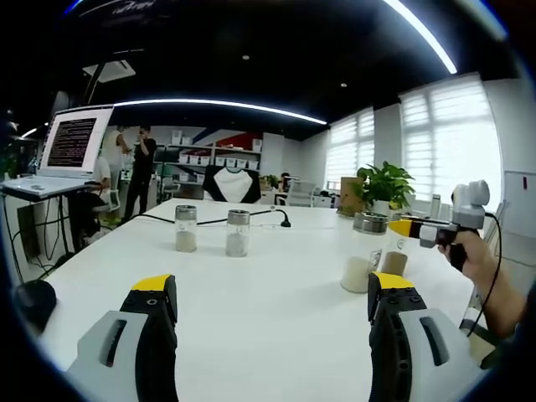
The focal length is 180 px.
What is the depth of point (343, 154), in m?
3.559
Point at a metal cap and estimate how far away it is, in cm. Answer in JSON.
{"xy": [367, 222], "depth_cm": 21.4}
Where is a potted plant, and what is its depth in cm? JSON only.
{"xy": [386, 186], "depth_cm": 80.6}
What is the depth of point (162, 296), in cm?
7.1
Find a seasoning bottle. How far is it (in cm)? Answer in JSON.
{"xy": [237, 243], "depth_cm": 32.3}
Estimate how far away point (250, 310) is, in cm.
17.6
